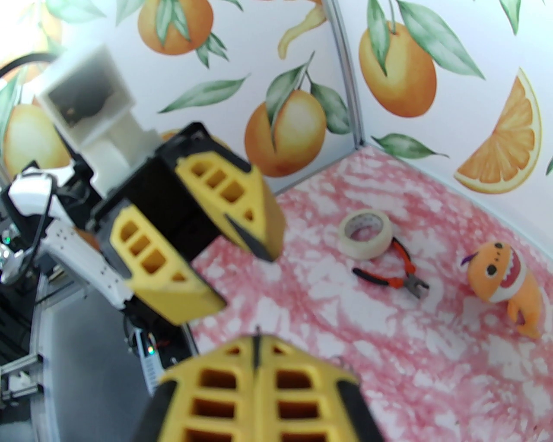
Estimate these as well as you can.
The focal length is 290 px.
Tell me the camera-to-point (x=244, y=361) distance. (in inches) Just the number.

3

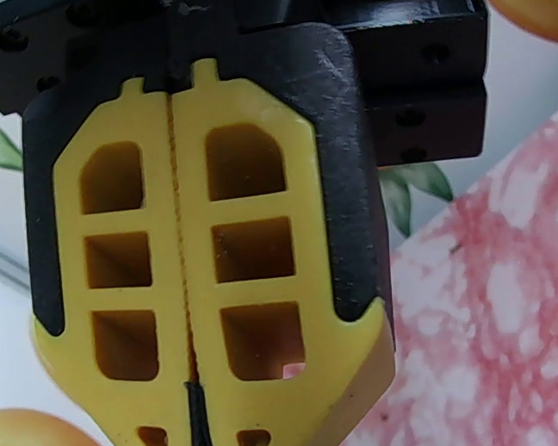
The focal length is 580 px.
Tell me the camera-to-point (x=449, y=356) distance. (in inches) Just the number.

21

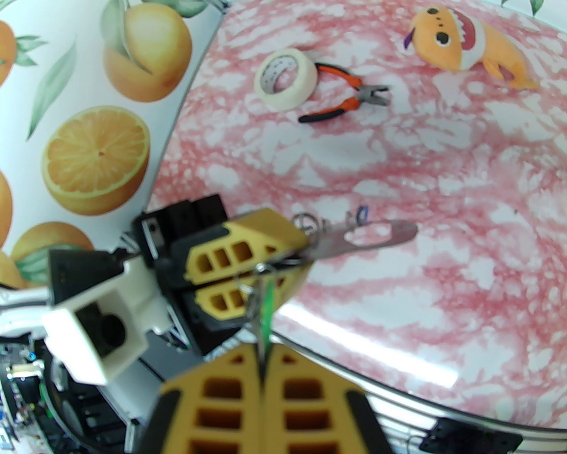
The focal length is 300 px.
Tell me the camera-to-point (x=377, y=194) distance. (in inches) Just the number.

16

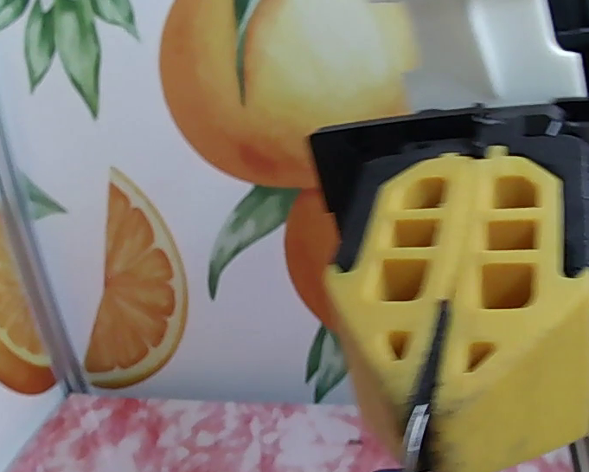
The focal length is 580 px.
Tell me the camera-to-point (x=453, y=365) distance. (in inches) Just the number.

3

